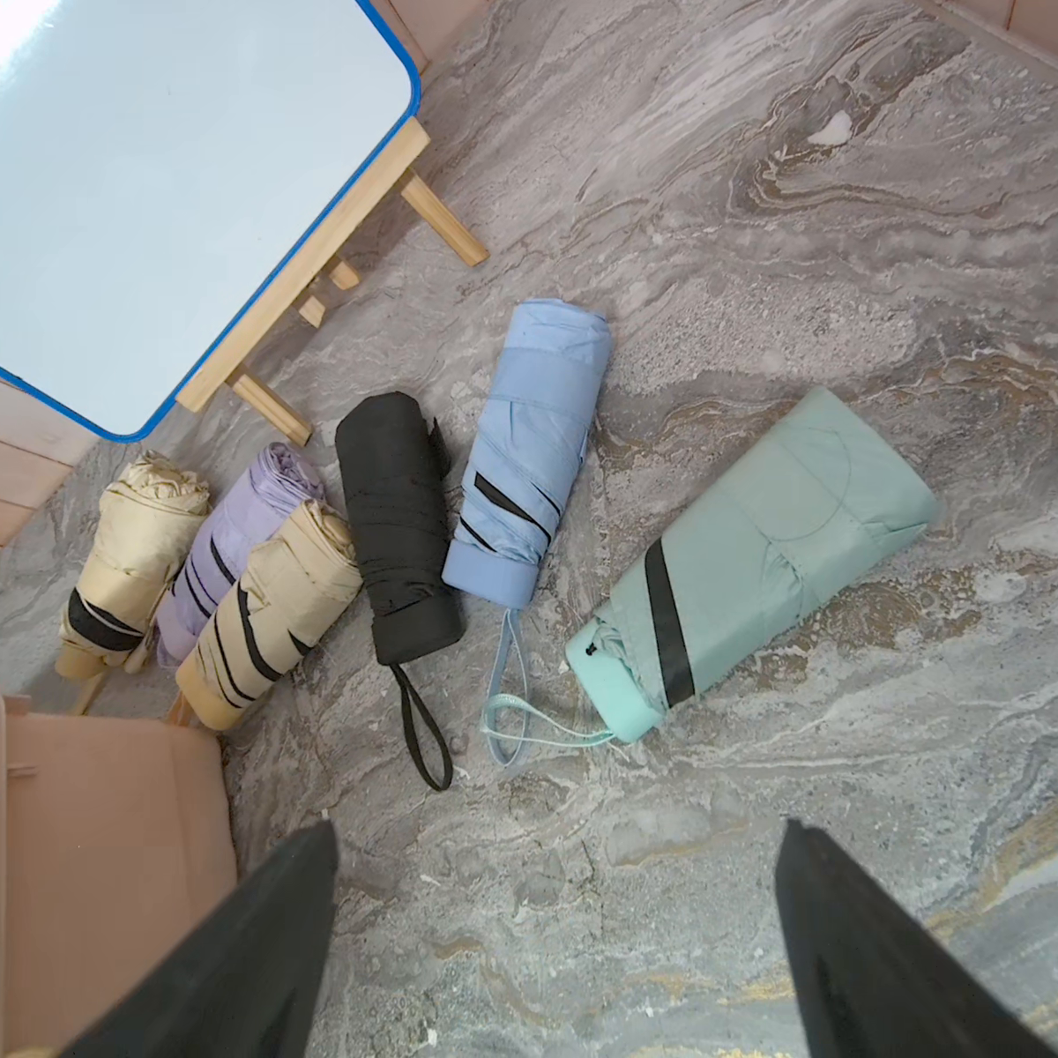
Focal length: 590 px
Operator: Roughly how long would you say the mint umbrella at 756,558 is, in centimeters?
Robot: Probably 16.3 cm.
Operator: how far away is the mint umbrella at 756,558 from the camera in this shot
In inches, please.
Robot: I'd say 9.7 in.
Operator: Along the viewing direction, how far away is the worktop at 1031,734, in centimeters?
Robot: The camera is 22.4 cm from the worktop at 1031,734.
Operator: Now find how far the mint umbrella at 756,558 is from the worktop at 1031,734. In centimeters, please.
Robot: I'd say 11.8 cm.
